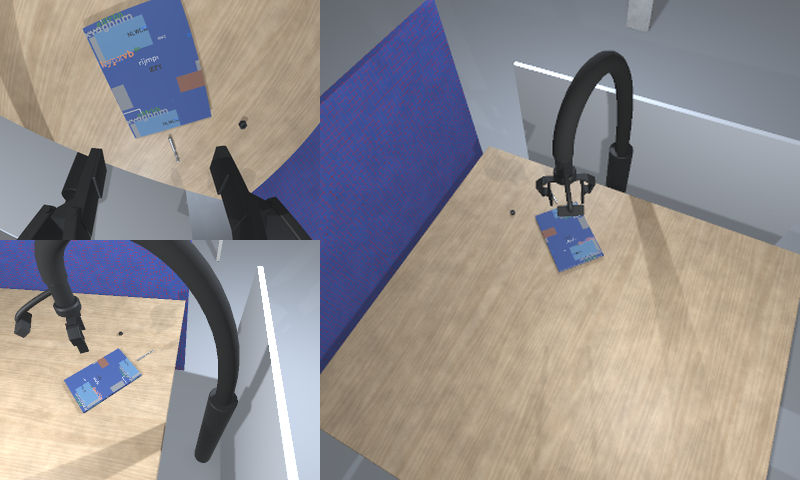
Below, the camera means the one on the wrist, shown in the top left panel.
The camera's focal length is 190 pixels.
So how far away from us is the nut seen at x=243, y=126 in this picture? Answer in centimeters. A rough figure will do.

The camera is 38 cm from the nut seen at x=243, y=126.

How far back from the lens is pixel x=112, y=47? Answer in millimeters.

It's about 274 mm away.

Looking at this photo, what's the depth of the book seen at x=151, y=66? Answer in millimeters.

Looks like 295 mm.

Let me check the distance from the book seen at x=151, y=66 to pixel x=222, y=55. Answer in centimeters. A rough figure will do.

My estimate is 12 cm.

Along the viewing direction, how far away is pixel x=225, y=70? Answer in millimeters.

313 mm, roughly.

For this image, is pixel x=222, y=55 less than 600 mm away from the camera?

yes

